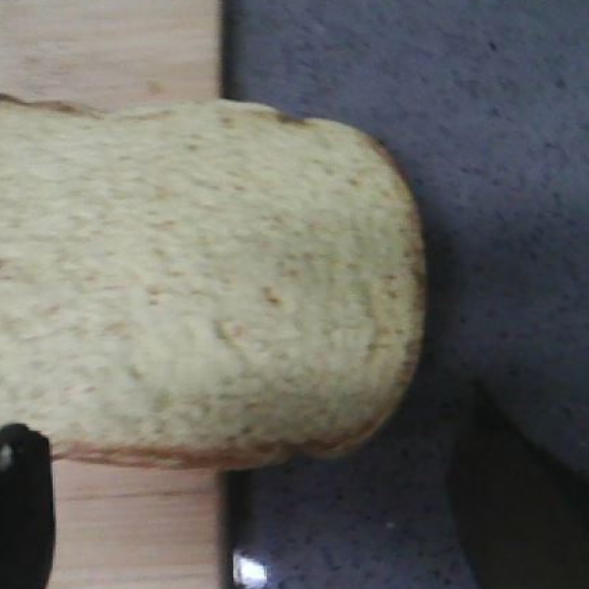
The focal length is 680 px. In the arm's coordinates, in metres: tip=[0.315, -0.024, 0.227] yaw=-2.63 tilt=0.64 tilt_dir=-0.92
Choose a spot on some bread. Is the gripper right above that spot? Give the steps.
Bread: at (189, 291)
Going straight down, the gripper lands at: (280, 469)
Error right in the image ~ -0.025 m
Error up in the image ~ 0.053 m
Image right, in the arm's axes = (cos(yaw), sin(yaw)) = (cos(-2.63), sin(-2.63)) = (-0.872, -0.490)
Image up, in the arm's axes = (-sin(yaw), cos(yaw)) = (0.490, -0.872)
Move = error right * image right + error up * image up = -0.025 * (-0.872, -0.490) + 0.053 * (0.490, -0.872) = (0.048, -0.034) m
Target = tip + move = (0.315, -0.024) + (0.048, -0.034) = (0.363, -0.058) m
Length of the move = sqrt(0.048**2 + (-0.034)**2) = 0.059 m
Lined up (within 0.02 m)? 0.059 >= 0.02, so no
